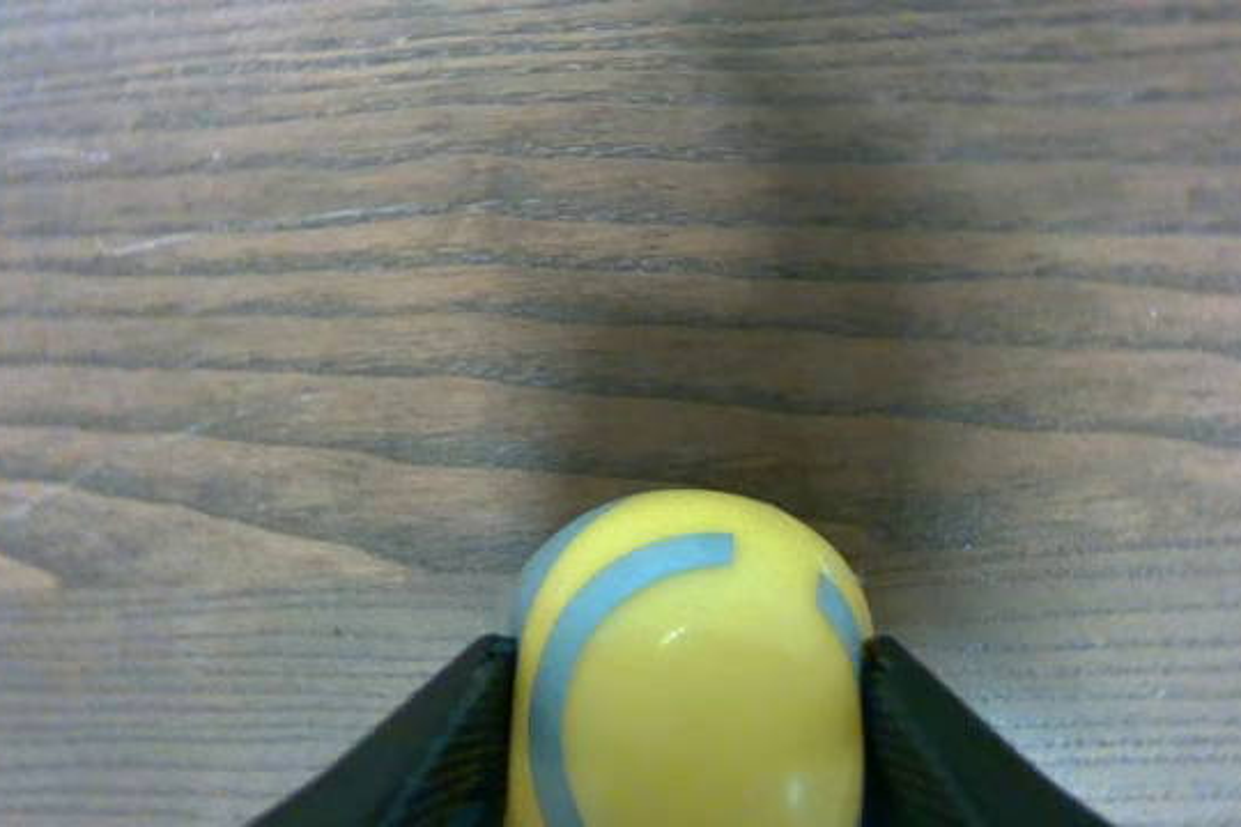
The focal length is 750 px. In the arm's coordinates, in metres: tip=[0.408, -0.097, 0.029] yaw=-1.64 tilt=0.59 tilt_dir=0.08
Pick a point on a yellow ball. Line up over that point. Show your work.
Yellow ball: at (697, 623)
Where the gripper would land: (668, 680)
Error right in the picture ≈ 0.004 m
Error up in the picture ≈ 0.009 m
Picture right, in the arm's axes = (cos(yaw), sin(yaw)) = (cos(-1.64), sin(-1.64)) = (-0.069, -0.998)
Picture up, in the arm's axes = (-sin(yaw), cos(yaw)) = (0.998, -0.069)
Move = error right × picture right + error up × picture up = 0.004 × (-0.069, -0.998) + 0.009 × (0.998, -0.069) = (0.009, -0.005) m
Goal = tip + move = (0.408, -0.097) + (0.009, -0.005) = (0.417, -0.102) m
Length of the move = √(0.009² + (-0.005)²) = 0.010 m
Lined up before moving (within 0.02 m)? 0.010 < 0.02, so yes
